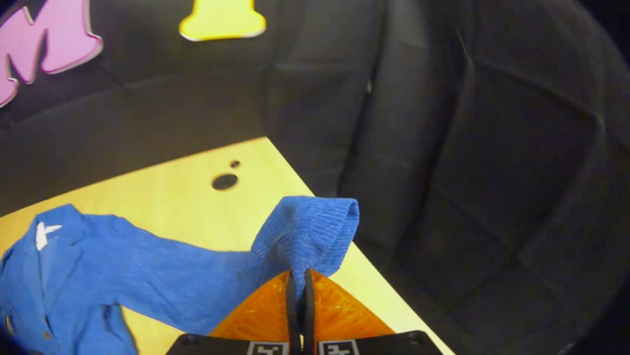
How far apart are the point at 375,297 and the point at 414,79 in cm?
56.5

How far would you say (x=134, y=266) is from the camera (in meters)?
0.261

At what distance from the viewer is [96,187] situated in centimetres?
41.1

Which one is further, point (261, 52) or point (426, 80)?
point (426, 80)

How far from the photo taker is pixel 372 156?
2.420ft

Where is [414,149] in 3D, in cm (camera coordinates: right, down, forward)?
(27.9, -8.9, 63.2)

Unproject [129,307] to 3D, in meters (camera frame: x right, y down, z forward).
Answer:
(-0.239, 0.195, 0.198)

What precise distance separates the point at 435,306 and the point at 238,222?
0.825 m

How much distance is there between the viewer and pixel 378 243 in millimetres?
875

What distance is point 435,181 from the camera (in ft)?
1.998

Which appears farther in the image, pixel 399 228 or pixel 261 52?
pixel 399 228

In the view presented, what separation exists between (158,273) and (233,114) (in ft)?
1.381

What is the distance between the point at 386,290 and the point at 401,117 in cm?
51.5

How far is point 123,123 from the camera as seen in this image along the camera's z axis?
387 mm

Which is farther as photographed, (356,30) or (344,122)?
(344,122)

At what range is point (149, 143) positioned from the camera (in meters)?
0.456

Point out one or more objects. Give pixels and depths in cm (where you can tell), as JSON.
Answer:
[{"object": "table", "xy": [175, 197], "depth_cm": 41.3}, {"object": "shirt", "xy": [70, 279]}]

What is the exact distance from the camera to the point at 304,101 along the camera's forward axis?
0.594 metres
